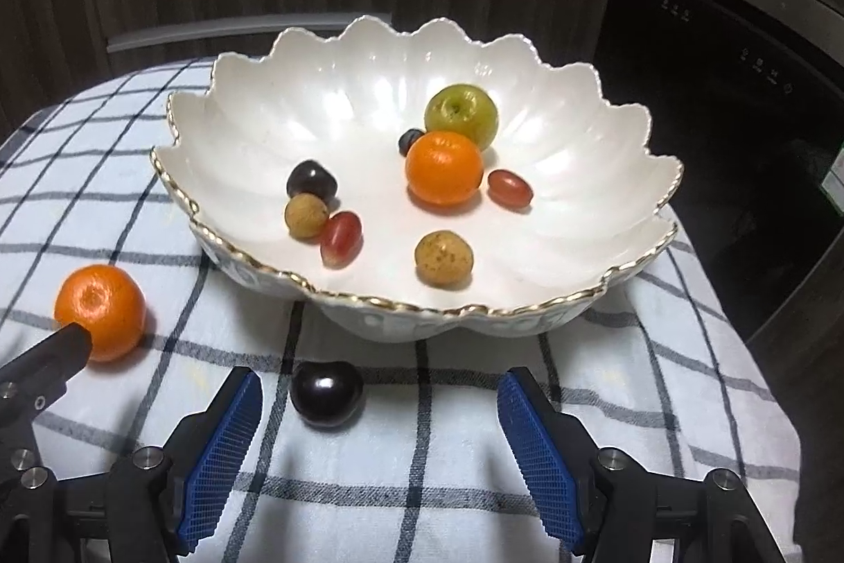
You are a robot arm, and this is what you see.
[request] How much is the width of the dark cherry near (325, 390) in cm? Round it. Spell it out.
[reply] Three centimetres
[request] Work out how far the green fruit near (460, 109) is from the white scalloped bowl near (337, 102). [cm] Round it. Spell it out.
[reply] Ten centimetres
